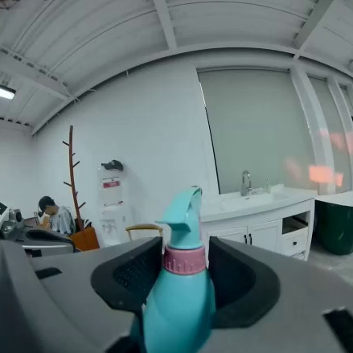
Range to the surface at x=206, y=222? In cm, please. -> The depth is 78.8 cm.
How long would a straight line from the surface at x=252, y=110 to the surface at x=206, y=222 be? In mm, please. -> Approximately 1480 mm.
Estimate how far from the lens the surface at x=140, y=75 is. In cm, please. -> I'd estimate 142.7 cm.
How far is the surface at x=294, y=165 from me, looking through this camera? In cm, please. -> Estimated at 116.6 cm.
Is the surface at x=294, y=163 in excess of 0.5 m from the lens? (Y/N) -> Y
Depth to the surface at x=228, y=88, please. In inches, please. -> I'd say 52.5 in.
